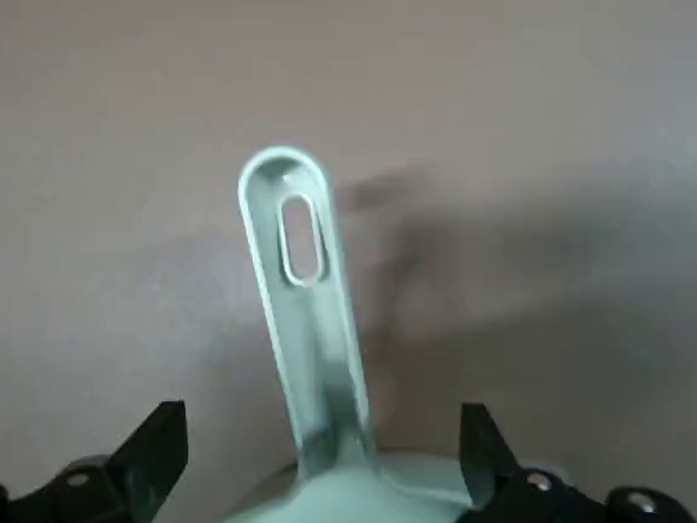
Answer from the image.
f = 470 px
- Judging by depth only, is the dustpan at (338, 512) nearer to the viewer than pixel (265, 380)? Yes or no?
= Yes
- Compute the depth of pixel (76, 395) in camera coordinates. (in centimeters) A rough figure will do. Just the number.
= 26
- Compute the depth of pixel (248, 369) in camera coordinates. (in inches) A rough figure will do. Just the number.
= 10
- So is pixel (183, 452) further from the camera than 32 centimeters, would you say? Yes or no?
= No
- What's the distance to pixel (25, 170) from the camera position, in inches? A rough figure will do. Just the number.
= 10
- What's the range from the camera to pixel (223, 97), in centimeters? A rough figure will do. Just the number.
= 26
